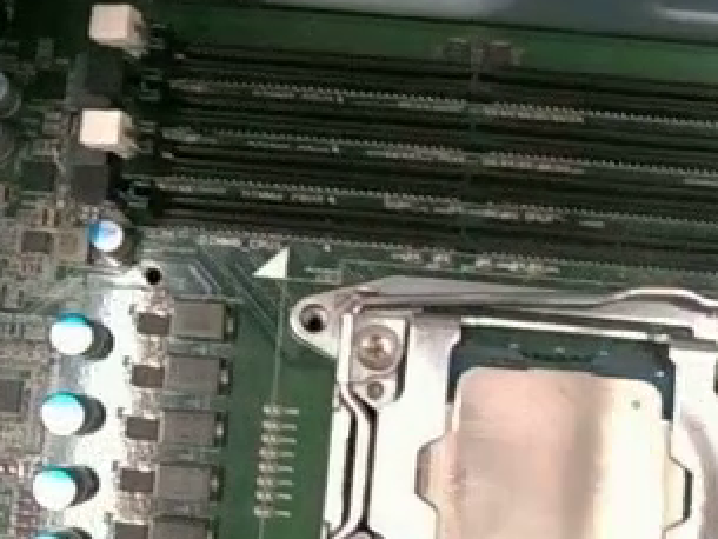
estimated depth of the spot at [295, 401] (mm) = 179
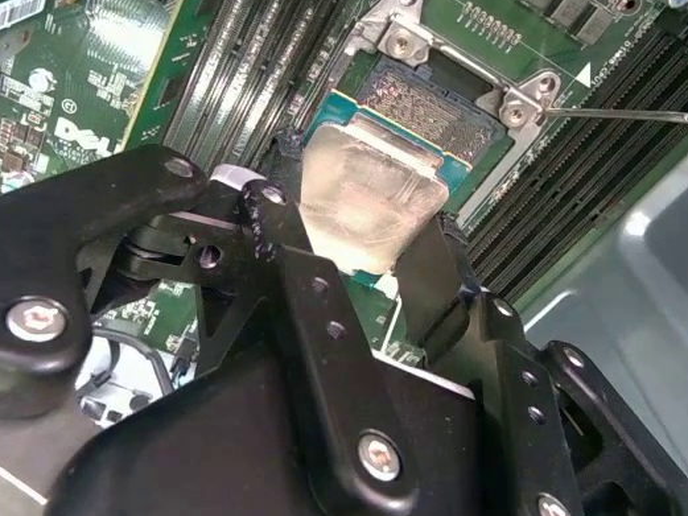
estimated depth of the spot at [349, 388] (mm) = 71
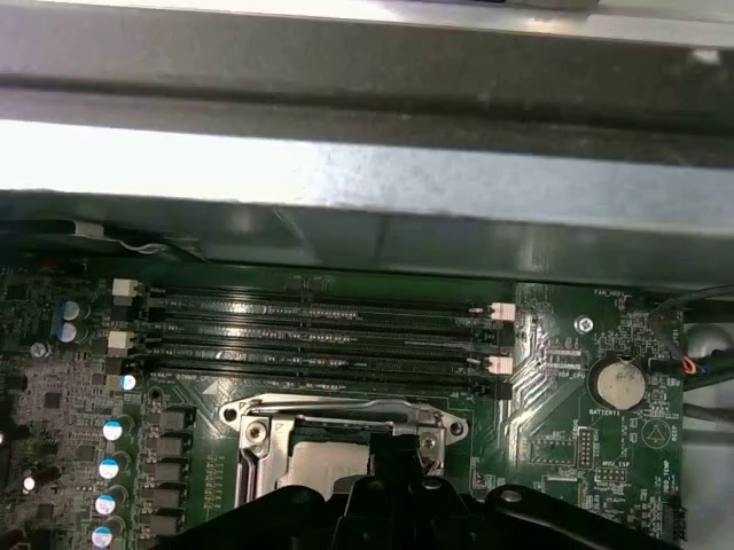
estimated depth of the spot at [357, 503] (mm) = 103
